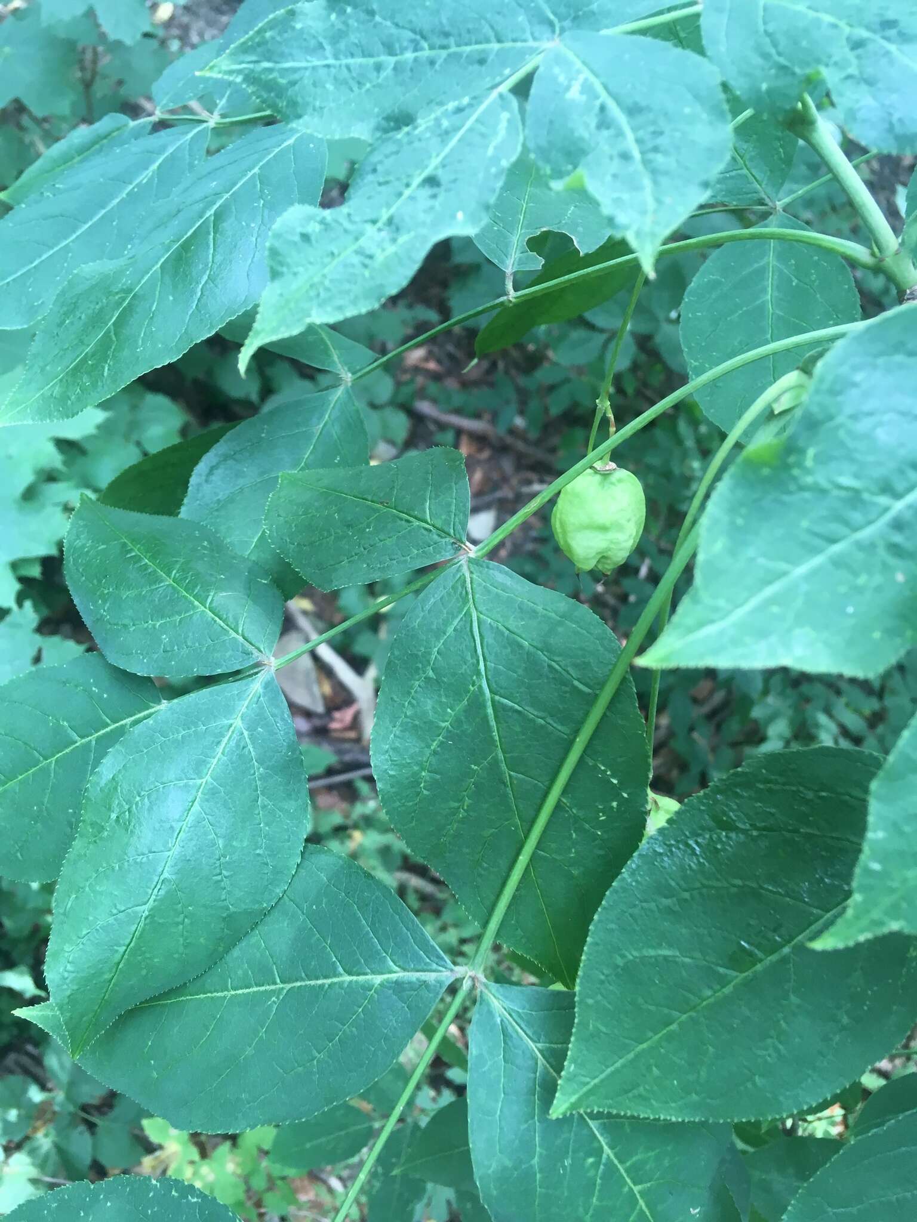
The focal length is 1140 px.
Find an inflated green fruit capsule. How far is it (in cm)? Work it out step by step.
Location: (599, 517)
Edge pixels: (581, 567), (619, 467)
Span in pixels = √((619 − 581)² + (567 − 467)²) = 107 px
Actual span ≈ 2.2 cm
Depth = focal length × actual span ÷ span in pixels = 1140 × 2.2 ÷ 107 = 23.4 cm
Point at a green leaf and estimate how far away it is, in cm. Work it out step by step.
Location: (507, 754)
Edge pixels: (464, 564), (570, 981)
Span in pixels = √((570 − 464)² + (981 − 564)²) = 430 px
Actual span ≈ 7.8 cm
Depth = focal length × actual span ÷ span in pixels = 1140 × 7.8 ÷ 430 = 20.7 cm
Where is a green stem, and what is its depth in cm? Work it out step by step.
Location: (570, 474)
Edge pixels: (237, 675), (858, 323)
Span in pixels = √((858 − 237)² + (675 − 323)²) = 714 px
Actual span ≈ 13.3 cm
Depth = focal length × actual span ÷ span in pixels = 1140 × 13.3 ÷ 714 = 21.2 cm
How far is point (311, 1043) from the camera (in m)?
0.209
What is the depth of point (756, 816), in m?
0.184
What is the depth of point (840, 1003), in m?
0.179
